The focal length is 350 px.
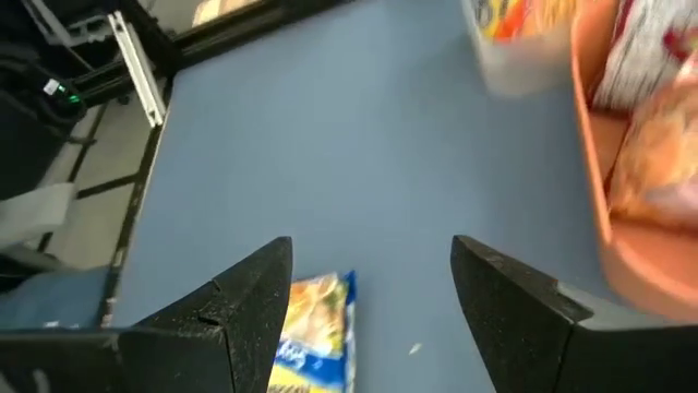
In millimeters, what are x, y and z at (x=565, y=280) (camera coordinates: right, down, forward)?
(141, 55, 226)

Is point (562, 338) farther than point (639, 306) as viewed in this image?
No

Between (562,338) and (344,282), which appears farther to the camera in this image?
(344,282)

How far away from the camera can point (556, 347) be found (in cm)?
6.2

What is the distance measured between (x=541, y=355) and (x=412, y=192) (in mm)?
234

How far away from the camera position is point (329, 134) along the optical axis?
0.366 meters

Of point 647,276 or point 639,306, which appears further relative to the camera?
point 639,306

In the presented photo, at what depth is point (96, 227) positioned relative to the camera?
452mm

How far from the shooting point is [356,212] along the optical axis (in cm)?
30.7

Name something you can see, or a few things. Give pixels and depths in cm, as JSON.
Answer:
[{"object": "blue-and-yellow packet", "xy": [307, 329], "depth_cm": 23.5}, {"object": "tabletop", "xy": [328, 131], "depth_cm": 36.8}]

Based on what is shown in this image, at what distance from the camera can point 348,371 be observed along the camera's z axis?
0.735 ft

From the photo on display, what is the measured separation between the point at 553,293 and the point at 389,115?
0.299 m

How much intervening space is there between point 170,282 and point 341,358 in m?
0.206

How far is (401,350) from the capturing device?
9.39 inches

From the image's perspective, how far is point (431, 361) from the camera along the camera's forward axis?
22.9 cm

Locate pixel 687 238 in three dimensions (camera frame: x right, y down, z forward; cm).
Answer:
(20.4, 2.6, 21.0)

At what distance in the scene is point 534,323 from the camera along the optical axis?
6.7cm

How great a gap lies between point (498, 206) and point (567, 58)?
129mm
